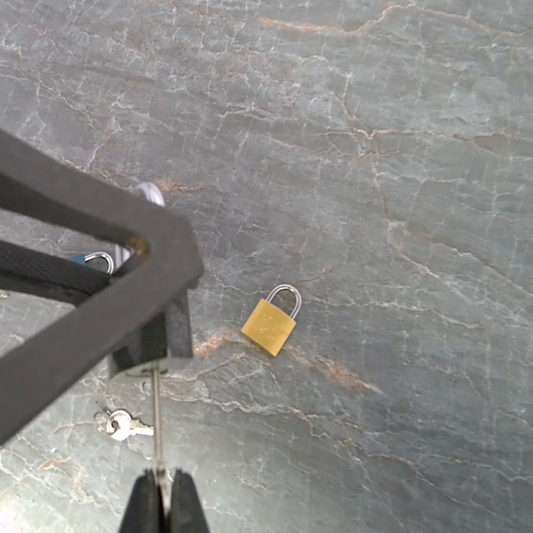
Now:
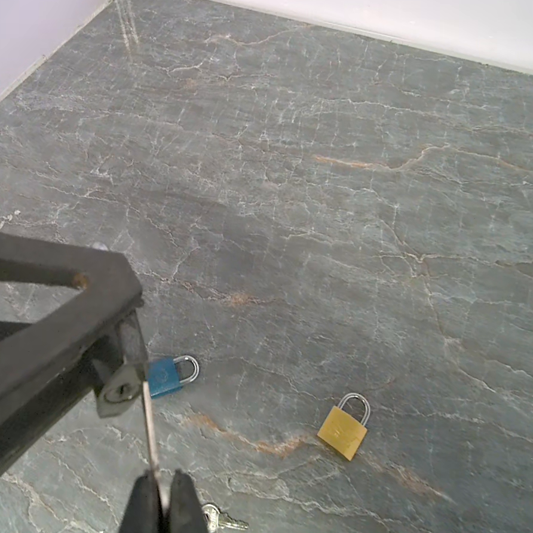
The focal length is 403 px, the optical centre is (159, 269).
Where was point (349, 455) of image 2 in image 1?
[274, 351]
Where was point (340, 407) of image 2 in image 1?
[269, 300]
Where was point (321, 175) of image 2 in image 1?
[266, 42]
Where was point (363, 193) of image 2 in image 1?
[313, 62]
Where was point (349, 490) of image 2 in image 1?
[273, 388]
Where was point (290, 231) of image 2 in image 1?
[227, 108]
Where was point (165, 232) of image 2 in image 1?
[82, 113]
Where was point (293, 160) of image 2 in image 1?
[235, 24]
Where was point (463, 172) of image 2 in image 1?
[427, 34]
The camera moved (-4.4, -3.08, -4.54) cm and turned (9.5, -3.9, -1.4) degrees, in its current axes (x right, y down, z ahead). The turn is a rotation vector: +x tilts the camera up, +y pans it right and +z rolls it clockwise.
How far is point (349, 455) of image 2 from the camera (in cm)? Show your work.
Same point in image 1: (274, 351)
Lens distortion: small, but non-square pixels can throw off triangulation
Depth ≈ 26.8 cm
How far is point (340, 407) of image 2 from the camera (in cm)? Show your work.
Same point in image 1: (269, 300)
Lens distortion: small, but non-square pixels can throw off triangulation
Depth ≈ 28.5 cm
